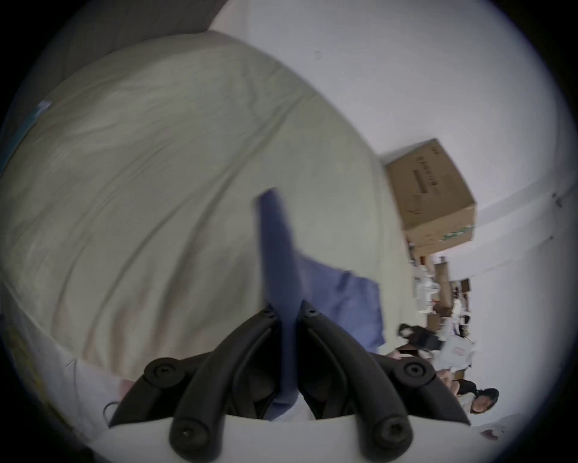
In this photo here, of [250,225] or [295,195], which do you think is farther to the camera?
[295,195]

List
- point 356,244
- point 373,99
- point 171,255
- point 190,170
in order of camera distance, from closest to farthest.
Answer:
point 171,255 < point 190,170 < point 356,244 < point 373,99

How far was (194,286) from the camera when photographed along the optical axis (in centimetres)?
16.5

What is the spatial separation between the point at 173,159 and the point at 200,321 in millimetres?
209

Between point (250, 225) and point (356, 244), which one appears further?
point (356, 244)

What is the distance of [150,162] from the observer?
0.16 m

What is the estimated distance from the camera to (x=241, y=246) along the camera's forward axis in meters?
0.22

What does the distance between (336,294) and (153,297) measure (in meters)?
0.28

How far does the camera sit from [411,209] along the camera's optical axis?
858 millimetres

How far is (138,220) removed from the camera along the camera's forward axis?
141 millimetres

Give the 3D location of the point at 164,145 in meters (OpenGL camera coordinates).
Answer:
(-0.176, 0.122, -0.179)

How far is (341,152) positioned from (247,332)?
0.64 metres

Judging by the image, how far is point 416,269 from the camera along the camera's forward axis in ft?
2.75

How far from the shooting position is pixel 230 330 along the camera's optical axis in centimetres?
17.1

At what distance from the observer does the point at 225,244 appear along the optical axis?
0.20m

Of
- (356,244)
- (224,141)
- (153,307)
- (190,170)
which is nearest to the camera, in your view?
(153,307)

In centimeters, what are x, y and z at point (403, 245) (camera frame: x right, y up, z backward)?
(61.5, -7.0, -79.1)

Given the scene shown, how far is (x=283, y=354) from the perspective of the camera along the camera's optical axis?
0.262ft

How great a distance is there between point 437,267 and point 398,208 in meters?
1.14

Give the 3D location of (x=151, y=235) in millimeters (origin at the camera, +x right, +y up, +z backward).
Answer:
(-151, -4, -148)

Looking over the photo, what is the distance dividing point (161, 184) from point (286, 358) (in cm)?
22.1

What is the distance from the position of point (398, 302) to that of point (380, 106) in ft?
3.46

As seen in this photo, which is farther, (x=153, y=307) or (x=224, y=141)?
(x=224, y=141)
